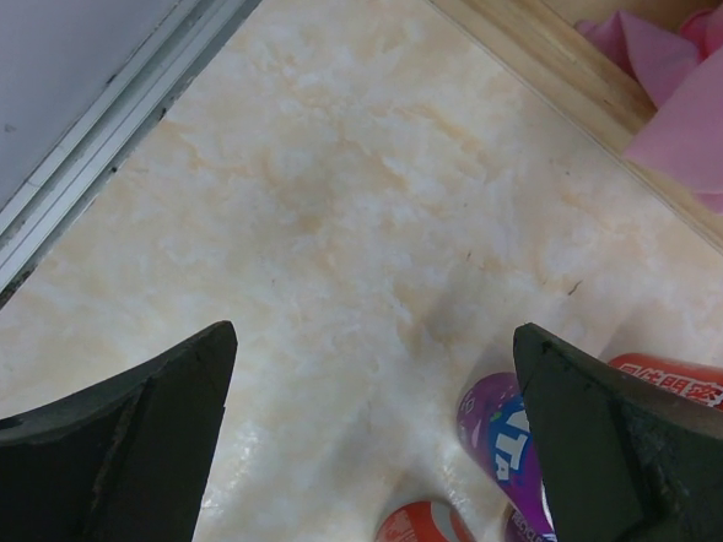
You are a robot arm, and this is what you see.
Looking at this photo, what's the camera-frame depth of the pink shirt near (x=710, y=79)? 20.6 centimetres
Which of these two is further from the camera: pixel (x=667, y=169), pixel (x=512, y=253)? Pixel (x=512, y=253)
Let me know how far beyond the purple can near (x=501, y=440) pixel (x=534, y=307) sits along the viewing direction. 8.6 centimetres
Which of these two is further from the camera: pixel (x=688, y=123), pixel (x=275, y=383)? Pixel (x=275, y=383)
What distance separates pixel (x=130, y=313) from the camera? 29.9 centimetres
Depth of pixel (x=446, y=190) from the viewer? 32.1 centimetres
